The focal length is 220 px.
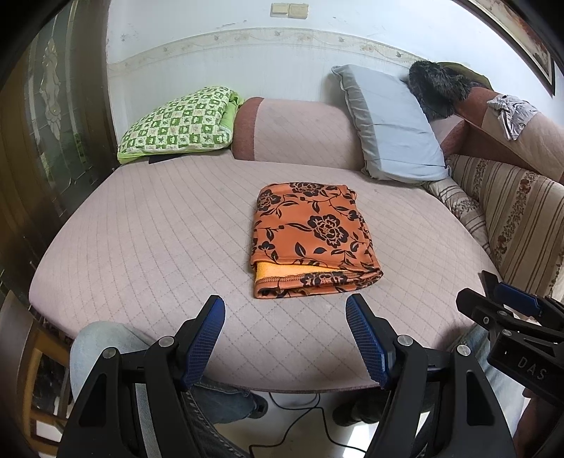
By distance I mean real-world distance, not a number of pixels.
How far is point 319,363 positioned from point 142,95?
4.710 feet

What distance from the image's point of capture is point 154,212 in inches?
22.13

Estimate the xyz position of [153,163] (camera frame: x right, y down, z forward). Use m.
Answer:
(-0.560, -0.303, 0.795)

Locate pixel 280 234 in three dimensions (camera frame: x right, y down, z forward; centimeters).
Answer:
(-0.4, 0.2, 45.4)

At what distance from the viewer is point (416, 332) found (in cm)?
33.0

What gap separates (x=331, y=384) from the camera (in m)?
0.280

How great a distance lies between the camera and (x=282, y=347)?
32.1cm

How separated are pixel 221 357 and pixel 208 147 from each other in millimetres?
766

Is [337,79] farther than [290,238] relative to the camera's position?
Yes

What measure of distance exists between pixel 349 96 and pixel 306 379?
96.7 centimetres

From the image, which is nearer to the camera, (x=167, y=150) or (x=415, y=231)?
(x=415, y=231)

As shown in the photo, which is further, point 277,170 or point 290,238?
point 277,170

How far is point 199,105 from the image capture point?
0.785 meters

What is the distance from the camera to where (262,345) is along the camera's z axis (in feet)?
1.061

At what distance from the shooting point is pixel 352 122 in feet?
2.620

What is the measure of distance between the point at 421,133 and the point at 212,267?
3.119 ft

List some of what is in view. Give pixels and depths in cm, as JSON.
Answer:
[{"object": "orange floral garment", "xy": [310, 240], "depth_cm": 44.4}, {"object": "quilted pink couch seat", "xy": [148, 225], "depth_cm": 52.3}]

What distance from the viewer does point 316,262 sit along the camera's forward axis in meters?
0.405
